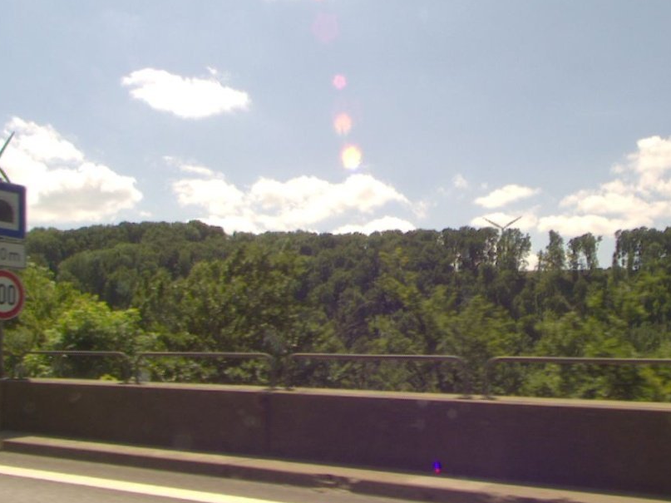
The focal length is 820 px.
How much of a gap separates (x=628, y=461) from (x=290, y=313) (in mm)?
11776

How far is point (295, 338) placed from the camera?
17.5 metres

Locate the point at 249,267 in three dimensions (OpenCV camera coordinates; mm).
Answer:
(-1896, 357, 18445)

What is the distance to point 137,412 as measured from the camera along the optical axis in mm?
10378

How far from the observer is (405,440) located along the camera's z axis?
26.4 ft

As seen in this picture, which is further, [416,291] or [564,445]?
[416,291]

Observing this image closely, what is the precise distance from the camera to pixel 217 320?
18.3 meters

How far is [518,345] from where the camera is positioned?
60.2 feet

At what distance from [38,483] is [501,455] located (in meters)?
4.76

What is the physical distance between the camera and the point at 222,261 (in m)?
22.1

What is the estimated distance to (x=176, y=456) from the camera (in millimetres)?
9139

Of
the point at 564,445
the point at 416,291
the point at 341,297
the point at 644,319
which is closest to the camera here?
the point at 564,445

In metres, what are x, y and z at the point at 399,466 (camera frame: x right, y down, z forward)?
(0.65, 2.07, 8.03)

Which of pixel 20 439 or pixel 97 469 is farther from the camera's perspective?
pixel 20 439

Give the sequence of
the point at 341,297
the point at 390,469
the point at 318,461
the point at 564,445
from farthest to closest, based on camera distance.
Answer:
the point at 341,297 → the point at 318,461 → the point at 390,469 → the point at 564,445

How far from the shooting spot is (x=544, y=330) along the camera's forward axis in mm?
15982

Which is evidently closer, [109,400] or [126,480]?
[126,480]

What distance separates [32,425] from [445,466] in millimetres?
6560

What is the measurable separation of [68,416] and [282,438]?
374cm

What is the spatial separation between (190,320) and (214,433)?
8.35m

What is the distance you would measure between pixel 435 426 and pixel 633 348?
8.07 meters

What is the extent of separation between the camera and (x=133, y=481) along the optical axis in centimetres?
841

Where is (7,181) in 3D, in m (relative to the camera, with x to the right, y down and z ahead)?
(-5.06, -1.01, 13.25)
